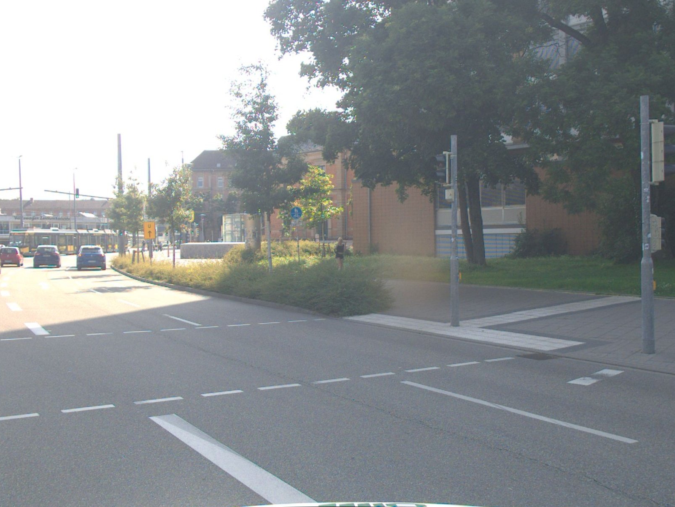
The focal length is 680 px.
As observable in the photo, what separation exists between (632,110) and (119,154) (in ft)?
167

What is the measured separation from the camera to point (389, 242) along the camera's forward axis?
137 ft

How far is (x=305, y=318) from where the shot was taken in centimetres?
1528

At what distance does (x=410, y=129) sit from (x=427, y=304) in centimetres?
711

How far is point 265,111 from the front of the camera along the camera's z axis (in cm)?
2018

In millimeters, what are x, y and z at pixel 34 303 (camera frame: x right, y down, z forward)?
(-8545, 1362, 19237)

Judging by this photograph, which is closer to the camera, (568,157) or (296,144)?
(568,157)

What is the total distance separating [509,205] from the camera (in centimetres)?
3645

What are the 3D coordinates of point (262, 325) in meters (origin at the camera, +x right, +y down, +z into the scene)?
(-1.54, 1.41, 13.92)

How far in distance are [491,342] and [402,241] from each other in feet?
98.8

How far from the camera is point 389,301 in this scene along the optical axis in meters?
16.4

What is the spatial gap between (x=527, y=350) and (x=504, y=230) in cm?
2692

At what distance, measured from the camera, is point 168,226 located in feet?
102

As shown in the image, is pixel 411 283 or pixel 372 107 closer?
pixel 372 107

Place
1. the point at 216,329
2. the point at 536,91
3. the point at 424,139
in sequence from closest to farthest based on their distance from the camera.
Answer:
1. the point at 216,329
2. the point at 536,91
3. the point at 424,139

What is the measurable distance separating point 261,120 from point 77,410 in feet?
49.2

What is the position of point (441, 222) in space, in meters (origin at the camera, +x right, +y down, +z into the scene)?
(6.04, -1.74, 39.51)

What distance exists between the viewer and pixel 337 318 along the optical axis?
15.2m

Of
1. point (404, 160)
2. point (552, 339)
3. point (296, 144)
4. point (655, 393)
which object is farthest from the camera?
point (404, 160)

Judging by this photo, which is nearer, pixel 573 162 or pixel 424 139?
pixel 573 162

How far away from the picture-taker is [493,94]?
736 inches

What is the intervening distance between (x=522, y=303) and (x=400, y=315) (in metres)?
2.99

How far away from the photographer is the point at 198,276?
80.0ft
